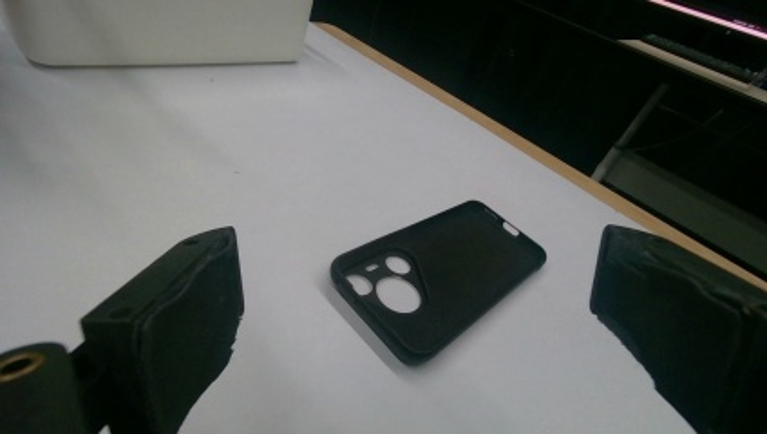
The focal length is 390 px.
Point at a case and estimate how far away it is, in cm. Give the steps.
Position in the image: (462, 255)
Edge pixels: (405, 228), (478, 316)
Size in pixels = sqrt((478 - 405)**2 + (316 - 228)**2) = 114 px
True size ~ 8.0 cm
Depth = focal length * true size / size in pixels = 390 * 8.0 / 114 = 27.4 cm
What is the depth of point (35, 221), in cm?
21.1
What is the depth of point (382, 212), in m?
0.30
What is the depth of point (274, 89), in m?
0.41
